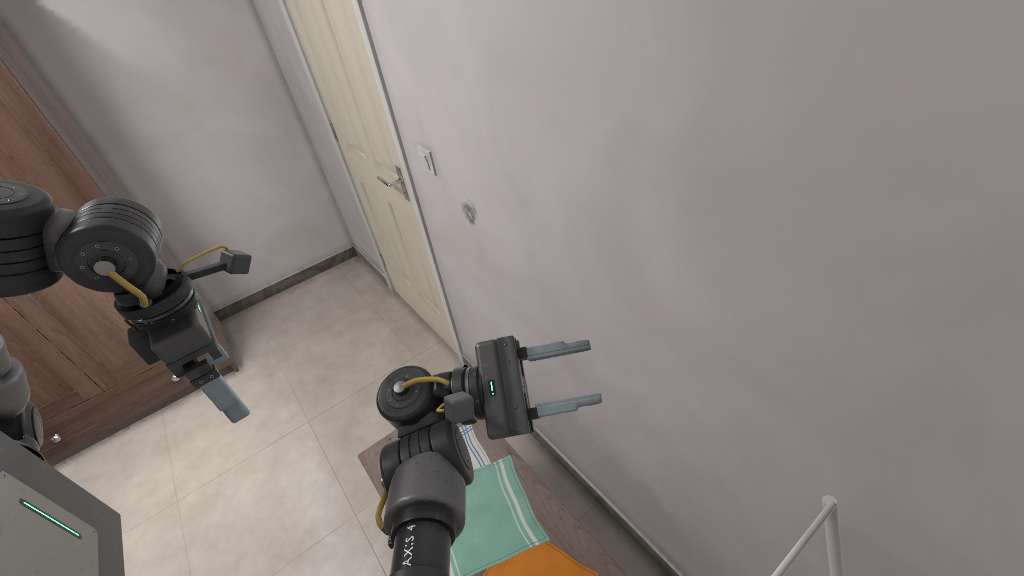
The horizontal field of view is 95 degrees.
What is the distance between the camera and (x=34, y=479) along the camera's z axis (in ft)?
1.970

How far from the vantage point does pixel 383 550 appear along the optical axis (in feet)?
5.851

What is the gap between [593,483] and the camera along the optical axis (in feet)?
5.853

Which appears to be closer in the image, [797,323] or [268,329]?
[797,323]

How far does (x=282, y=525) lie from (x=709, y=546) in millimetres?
1621

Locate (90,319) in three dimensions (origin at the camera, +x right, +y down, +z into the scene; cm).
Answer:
(-186.9, 14.0, 208.3)

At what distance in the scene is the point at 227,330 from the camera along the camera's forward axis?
2.925 meters

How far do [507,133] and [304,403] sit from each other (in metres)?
1.904

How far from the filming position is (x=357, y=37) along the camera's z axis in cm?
156.0

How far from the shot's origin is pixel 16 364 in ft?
2.149

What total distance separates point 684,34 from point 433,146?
3.190ft

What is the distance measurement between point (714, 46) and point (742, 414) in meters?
0.672

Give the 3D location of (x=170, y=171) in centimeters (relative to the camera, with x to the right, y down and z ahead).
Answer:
(-182.0, -62.1, 250.3)

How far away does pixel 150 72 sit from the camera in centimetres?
227.8

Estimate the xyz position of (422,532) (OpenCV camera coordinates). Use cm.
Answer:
(-8.0, 21.8, 41.9)

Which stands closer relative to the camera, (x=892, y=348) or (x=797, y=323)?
(x=892, y=348)

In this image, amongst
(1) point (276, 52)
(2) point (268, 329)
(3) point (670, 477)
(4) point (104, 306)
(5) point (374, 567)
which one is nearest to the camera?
(3) point (670, 477)

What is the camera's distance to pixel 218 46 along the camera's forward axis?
7.844ft

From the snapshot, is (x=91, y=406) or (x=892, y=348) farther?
(x=91, y=406)

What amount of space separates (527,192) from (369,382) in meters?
1.660

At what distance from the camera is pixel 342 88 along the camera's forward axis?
1933mm

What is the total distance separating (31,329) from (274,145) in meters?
1.421

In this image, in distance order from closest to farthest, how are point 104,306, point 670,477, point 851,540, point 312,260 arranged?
point 851,540
point 670,477
point 104,306
point 312,260
